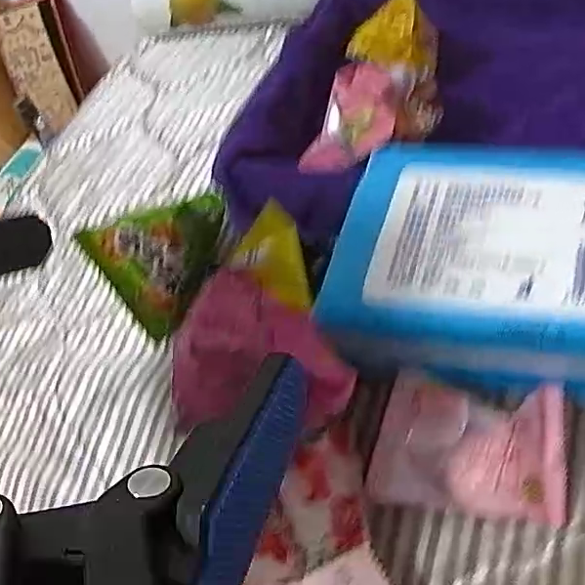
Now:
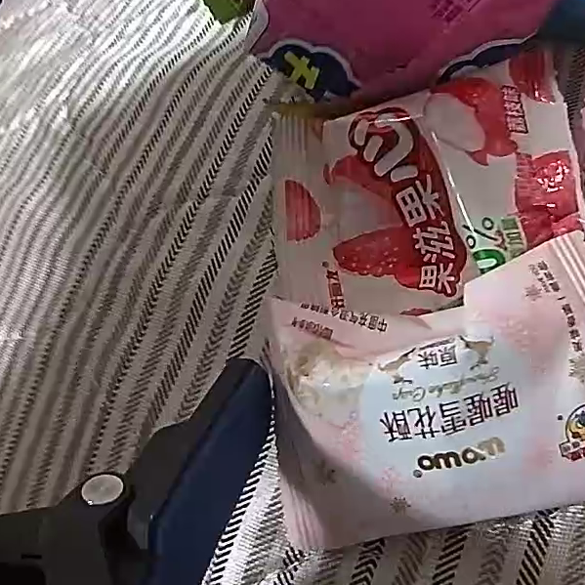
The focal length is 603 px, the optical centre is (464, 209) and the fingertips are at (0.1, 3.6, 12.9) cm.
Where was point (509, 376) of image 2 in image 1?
out of view
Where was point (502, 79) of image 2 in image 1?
[324, 446]
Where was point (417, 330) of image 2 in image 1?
out of view
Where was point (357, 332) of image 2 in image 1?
out of view
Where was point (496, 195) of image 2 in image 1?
[319, 522]
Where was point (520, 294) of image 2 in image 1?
out of view
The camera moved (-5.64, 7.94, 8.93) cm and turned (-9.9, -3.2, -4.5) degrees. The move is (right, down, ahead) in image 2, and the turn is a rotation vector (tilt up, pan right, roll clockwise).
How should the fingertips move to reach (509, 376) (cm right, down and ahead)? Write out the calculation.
Match in image 1: out of view, so can't triangulate
Depth: about 10.3 cm
Right of the camera = (x - centre x) * depth / focal length = (509 - 464) * 10.3 / 603 = 0.8 cm
Down from the camera = (y - centre y) * depth / focal length = (376 - 209) * 10.3 / 603 = 2.9 cm
From the fingertips = (right, down, depth) - fingertips = (0.8, 2.9, 10.3) - (0.1, 3.6, 12.9) = (0.7, -0.7, -2.6) cm
Between the fingers? maybe
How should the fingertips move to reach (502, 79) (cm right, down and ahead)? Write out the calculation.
Match in image 1: (324, 446)
Lens distortion: too large to triangulate
Depth: about 13.8 cm
Right of the camera = (x - centre x) * depth / focal length = (502 - 464) * 13.8 / 603 = 0.9 cm
Down from the camera = (y - centre y) * depth / focal length = (79 - 209) * 13.8 / 603 = -3.0 cm
From the fingertips = (right, down, depth) - fingertips = (0.9, -3.0, 13.8) - (0.1, 3.6, 12.9) = (0.8, -6.6, 0.9) cm
Between the fingers? no
